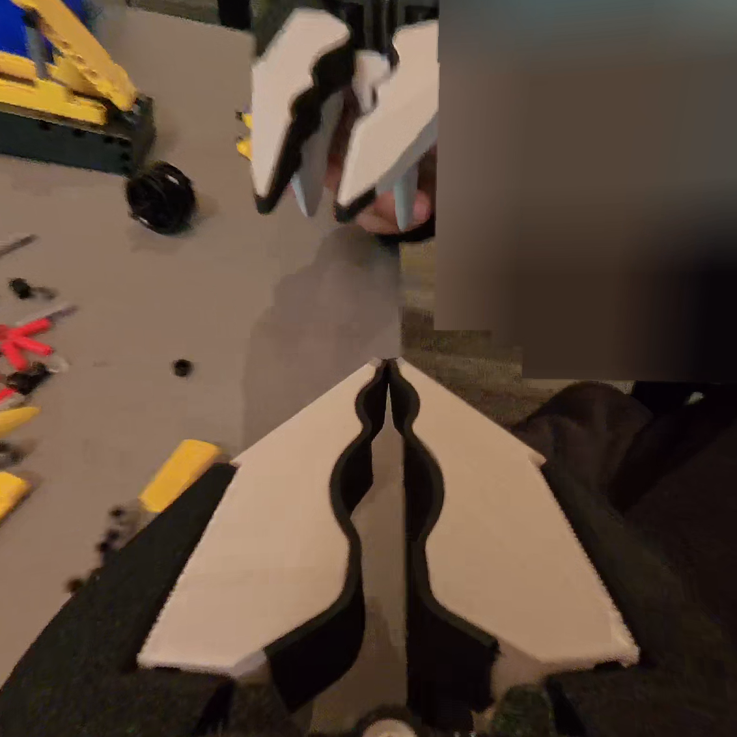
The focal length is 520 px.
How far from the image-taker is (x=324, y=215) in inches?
13.37

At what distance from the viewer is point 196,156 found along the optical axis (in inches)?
14.28

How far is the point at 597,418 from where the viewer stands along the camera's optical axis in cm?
40.1

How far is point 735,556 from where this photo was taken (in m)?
0.169

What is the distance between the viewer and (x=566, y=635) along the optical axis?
6.3 cm

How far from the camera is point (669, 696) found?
55 millimetres

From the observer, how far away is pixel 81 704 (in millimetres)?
57

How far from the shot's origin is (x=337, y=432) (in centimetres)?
10.3

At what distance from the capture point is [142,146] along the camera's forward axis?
344 millimetres

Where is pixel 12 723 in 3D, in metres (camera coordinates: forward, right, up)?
(0.056, -0.039, -0.039)

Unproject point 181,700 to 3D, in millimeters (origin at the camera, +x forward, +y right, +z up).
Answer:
(57, -21, -38)
